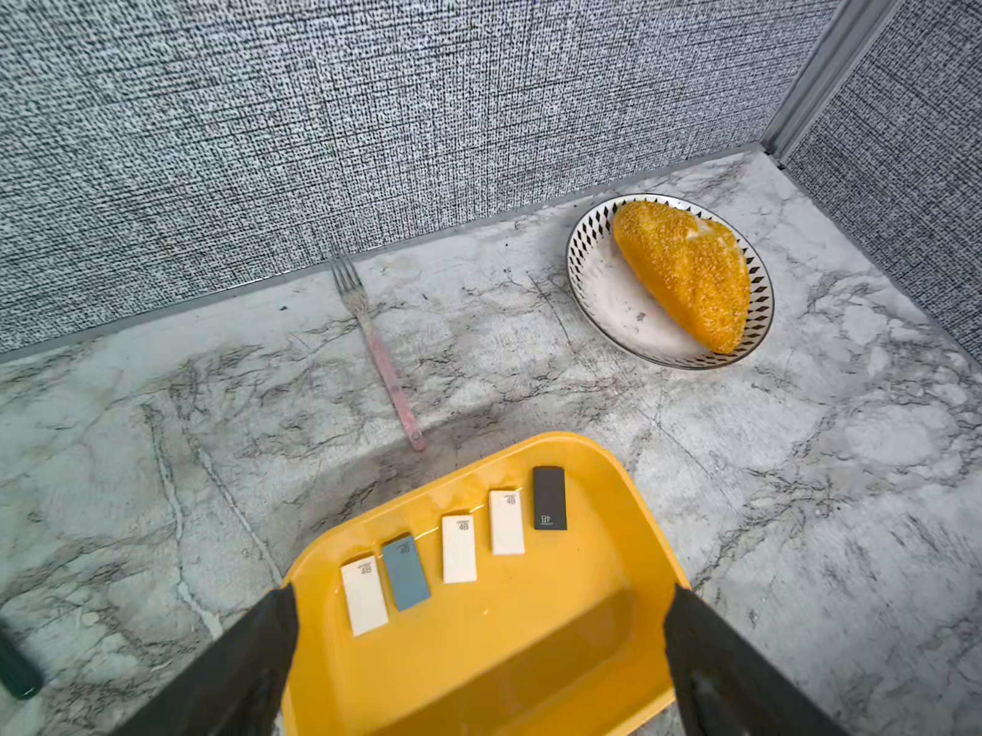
- How far to the side of the end effector does the pink-handled fork near (350, 287) lie (inches)? Positive means right.
= -4.8
- From this vantage point, how far off is the pink-handled fork near (350, 287) (inches)?
= 16.3
- Check: the dark eraser near (547, 476) lies to the left of the end effector?
= no
- I need the approach-axis distance from the fingertips to the dark eraser near (547, 476). (in inches)
= 7.8
